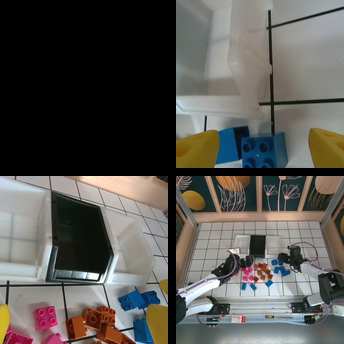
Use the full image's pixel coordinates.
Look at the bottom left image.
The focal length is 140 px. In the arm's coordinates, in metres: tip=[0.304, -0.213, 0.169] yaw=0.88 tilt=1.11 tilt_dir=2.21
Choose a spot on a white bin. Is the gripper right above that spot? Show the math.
White bin: at (6, 239)
Going straight down, the gripper lands at: (32, 334)
Error right in the picture ≈ -0.082 m
Error up in the picture ≈ 0.165 m
Picture right, in the arm's axes = (cos(yaw), sin(yaw)) = (cos(0.88), sin(0.88)) = (0.637, 0.771)
Picture up, in the arm's axes = (-sin(yaw), cos(yaw)) = (-0.771, 0.637)
Move = error right × picture right + error up × picture up = -0.082 × (0.637, 0.771) + 0.165 × (-0.771, 0.637) = (-0.179, 0.042) m
New position = tip + move = (0.304, -0.213) + (-0.179, 0.042) = (0.125, -0.171) m
Distance to move = √((-0.179)² + 0.042²) = 0.184 m
Lined up (within 0.02 m)? 0.184 ≥ 0.02, so no
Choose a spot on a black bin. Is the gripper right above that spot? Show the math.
Black bin: at (81, 242)
Going straight down, the gripper lands at: (32, 334)
Error right in the picture ≈ 0.084 m
Error up in the picture ≈ 0.212 m
Picture right, in the arm's axes = (cos(yaw), sin(yaw)) = (cos(0.88), sin(0.88)) = (0.637, 0.771)
Picture up, in the arm's axes = (-sin(yaw), cos(yaw)) = (-0.771, 0.637)
Move = error right × picture right + error up × picture up = 0.084 × (0.637, 0.771) + 0.212 × (-0.771, 0.637) = (-0.110, 0.200) m
New position = tip + move = (0.304, -0.213) + (-0.110, 0.200) = (0.194, -0.013) m
Distance to move = √((-0.110)² + 0.200²) = 0.228 m
Lined up (within 0.02 m)? 0.228 ≥ 0.02, so no
